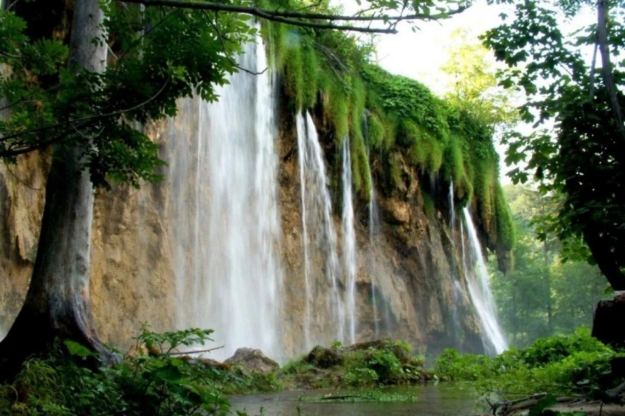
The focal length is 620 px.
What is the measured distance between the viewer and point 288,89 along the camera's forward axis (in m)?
17.5

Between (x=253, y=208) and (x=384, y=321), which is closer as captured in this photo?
(x=253, y=208)

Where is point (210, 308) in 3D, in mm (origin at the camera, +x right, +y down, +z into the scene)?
(-2431, 2418, 14907)

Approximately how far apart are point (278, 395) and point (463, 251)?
18875 millimetres

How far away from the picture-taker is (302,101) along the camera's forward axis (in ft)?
57.6

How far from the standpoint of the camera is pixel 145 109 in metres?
3.90

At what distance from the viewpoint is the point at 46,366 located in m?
3.77

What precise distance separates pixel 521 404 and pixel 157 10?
3843mm

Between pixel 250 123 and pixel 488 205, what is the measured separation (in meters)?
13.7

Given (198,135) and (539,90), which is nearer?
(539,90)

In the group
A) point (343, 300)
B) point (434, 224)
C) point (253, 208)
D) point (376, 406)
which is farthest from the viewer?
point (434, 224)

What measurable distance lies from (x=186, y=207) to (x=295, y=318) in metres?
4.55

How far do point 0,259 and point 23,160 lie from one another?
1916 millimetres

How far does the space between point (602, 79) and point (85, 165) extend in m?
3.74

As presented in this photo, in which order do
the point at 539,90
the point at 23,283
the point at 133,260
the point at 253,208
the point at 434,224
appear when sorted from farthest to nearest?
1. the point at 434,224
2. the point at 253,208
3. the point at 133,260
4. the point at 23,283
5. the point at 539,90

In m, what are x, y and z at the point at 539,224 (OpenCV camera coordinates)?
(2.16, 0.16, 5.93)

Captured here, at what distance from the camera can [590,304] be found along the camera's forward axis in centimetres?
4652

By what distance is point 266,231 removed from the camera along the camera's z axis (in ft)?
54.6

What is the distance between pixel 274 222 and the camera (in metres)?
17.0

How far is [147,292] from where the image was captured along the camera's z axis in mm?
13892

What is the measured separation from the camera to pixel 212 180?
15556 mm

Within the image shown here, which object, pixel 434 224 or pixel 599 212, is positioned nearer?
pixel 599 212

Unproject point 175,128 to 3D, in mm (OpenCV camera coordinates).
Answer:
(-3289, -1908, 14930)
